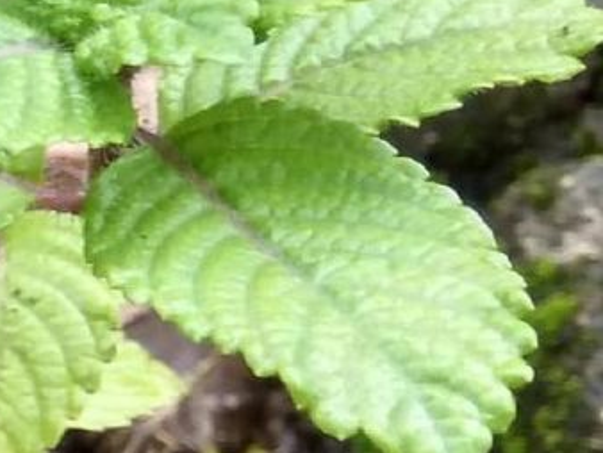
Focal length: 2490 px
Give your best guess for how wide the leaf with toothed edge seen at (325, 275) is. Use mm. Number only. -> 39
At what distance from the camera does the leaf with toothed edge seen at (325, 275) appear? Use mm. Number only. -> 376
